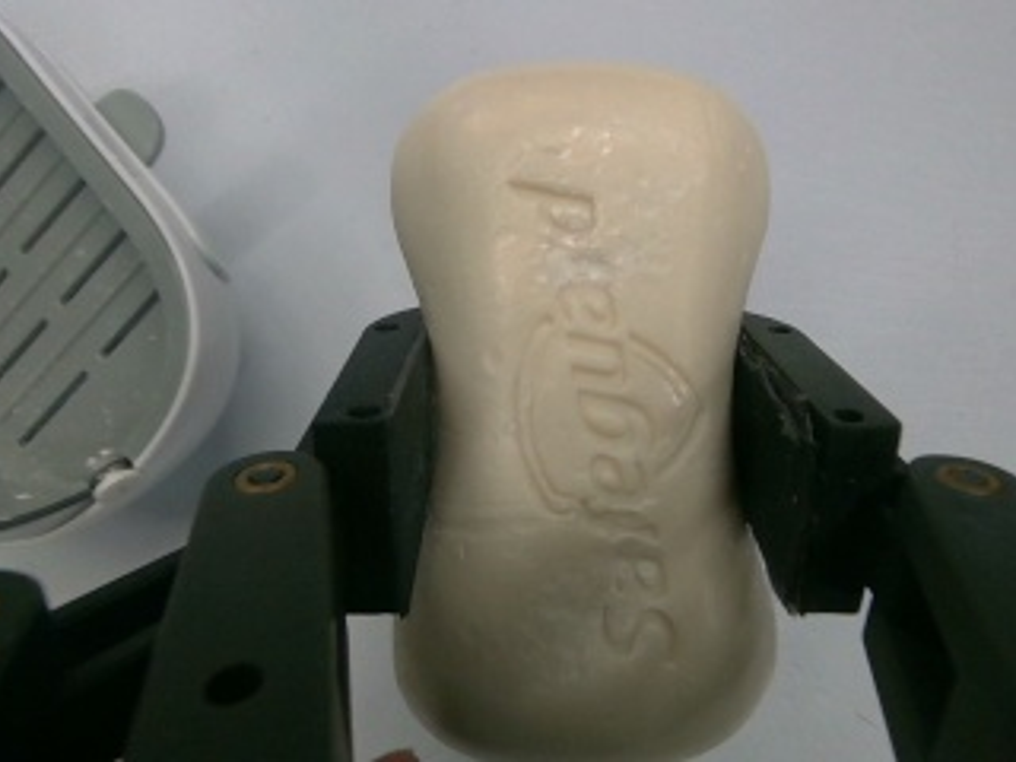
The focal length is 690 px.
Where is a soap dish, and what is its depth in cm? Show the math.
Pixel: (49, 331)
Endpoints: (49, 65), (49, 528)
Size in the image = 528 - 65 = 463 px
True size ≈ 9.9 cm
Depth = focal length * true size / size in the image = 690 * 9.9 / 463 = 14.8 cm
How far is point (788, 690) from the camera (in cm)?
18.1
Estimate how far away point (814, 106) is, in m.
0.21
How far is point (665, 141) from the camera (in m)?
0.09
